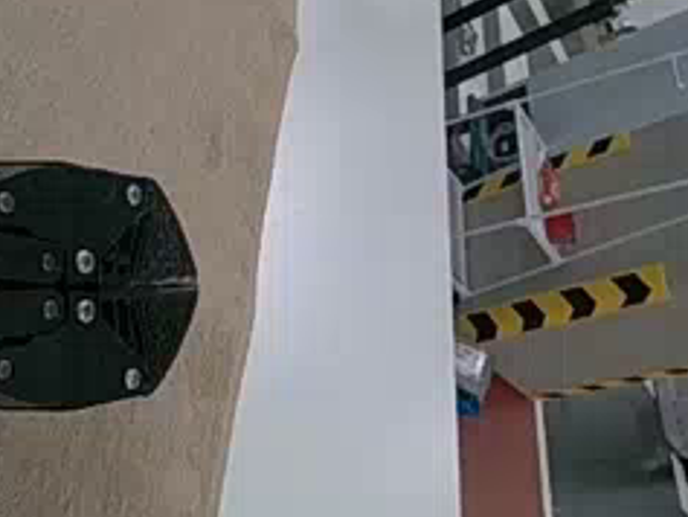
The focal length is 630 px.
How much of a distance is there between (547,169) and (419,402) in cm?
198.2

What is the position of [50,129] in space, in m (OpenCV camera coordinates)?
(-0.111, -0.049, 0.255)

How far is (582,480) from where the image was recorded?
3.341 metres

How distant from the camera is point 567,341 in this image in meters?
2.382

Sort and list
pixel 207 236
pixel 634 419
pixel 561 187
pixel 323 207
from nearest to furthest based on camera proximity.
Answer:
pixel 207 236
pixel 323 207
pixel 561 187
pixel 634 419

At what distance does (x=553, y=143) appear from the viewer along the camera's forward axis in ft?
8.378

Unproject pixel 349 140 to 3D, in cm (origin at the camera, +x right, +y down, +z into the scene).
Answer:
(0.5, -8.3, 45.4)

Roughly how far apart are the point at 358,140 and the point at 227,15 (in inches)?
5.23

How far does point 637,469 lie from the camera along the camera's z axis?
4.492 metres

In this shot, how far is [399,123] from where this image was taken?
532mm

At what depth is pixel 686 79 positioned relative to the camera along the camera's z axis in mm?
2282

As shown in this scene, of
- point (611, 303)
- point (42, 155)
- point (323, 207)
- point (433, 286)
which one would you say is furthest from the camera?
point (611, 303)

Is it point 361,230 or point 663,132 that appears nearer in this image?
point 361,230

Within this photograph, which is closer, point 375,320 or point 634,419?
point 375,320

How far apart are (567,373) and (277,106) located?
2.518 meters

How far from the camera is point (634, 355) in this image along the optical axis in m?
2.450

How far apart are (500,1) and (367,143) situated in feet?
7.459

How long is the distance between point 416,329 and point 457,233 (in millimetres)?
2103

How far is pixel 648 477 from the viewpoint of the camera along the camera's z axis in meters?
4.718

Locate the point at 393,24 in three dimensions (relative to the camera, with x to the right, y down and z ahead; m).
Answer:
(0.047, -0.215, 0.584)

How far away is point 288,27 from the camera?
0.418 m

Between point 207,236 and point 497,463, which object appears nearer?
point 207,236
